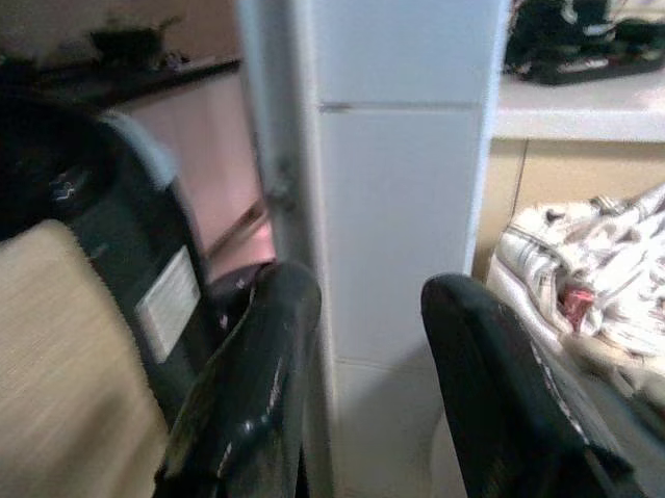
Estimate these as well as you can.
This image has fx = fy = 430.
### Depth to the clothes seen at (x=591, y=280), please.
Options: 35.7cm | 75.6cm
35.7cm

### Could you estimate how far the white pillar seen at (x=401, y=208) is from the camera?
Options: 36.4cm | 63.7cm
36.4cm

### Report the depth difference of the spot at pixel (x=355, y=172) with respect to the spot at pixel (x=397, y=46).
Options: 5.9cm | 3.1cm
5.9cm

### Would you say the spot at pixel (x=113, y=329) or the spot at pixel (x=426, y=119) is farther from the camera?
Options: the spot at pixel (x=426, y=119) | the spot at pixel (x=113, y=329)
the spot at pixel (x=426, y=119)

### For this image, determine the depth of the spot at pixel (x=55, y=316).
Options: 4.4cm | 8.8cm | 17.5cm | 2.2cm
17.5cm

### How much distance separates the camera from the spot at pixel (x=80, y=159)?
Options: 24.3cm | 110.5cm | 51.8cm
24.3cm

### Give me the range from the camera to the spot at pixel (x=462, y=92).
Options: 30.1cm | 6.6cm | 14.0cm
30.1cm

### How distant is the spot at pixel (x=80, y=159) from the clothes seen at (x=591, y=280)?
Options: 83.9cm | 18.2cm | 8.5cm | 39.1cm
39.1cm

